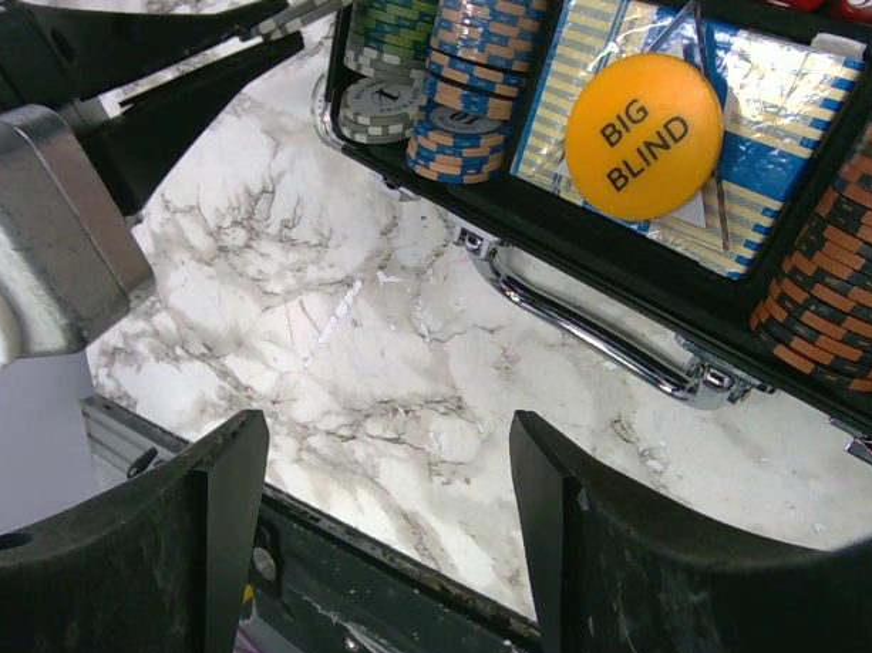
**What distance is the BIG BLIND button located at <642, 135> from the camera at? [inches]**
Somewhere near 7.3 in.

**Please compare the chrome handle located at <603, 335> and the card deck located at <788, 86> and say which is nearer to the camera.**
The card deck, by the look of it.

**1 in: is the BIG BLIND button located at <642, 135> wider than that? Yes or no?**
Yes.

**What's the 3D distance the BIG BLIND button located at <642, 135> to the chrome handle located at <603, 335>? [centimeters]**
8.6 cm

